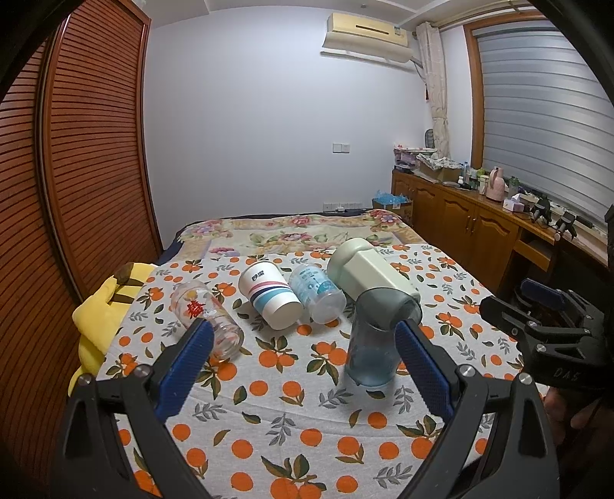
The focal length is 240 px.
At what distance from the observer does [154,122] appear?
1.65m

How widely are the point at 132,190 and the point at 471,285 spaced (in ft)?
4.49

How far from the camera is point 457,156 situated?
1789 millimetres

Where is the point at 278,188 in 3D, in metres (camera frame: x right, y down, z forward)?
(-0.261, -0.651, 2.233)

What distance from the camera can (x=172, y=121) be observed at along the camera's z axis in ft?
5.57

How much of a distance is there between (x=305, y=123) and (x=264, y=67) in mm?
704

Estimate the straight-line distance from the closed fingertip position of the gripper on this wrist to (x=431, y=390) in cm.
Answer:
7.9

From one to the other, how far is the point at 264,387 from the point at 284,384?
23 mm

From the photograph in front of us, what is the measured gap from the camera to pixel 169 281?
410 mm

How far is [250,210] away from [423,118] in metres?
2.19

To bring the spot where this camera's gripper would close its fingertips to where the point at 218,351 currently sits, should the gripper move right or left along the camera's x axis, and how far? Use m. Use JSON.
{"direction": "left", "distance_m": 0.106}

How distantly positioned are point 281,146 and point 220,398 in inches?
85.97

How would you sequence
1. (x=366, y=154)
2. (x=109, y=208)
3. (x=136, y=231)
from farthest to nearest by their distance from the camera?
(x=366, y=154) → (x=136, y=231) → (x=109, y=208)

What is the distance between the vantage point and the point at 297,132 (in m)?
2.01

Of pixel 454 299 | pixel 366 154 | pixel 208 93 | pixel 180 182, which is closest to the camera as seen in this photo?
pixel 454 299

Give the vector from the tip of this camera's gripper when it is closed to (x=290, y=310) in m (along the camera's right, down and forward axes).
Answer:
(-0.019, 0.039, 0.175)

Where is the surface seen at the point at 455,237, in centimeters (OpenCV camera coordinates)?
(114.3, -13.4, 153.5)

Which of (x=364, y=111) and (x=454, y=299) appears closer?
(x=454, y=299)

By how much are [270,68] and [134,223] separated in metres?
1.80

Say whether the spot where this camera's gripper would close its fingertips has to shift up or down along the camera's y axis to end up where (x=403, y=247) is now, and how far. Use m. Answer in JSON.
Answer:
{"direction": "up", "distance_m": 0.053}

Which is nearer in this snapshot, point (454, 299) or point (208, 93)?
point (454, 299)

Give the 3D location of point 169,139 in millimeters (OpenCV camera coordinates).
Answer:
(-1298, -1095, 1774)

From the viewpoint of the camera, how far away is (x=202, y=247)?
3.629ft

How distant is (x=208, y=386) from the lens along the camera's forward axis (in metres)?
0.23

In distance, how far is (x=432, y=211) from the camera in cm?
176.7

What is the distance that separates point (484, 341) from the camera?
0.889 feet

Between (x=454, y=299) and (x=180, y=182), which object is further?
(x=180, y=182)
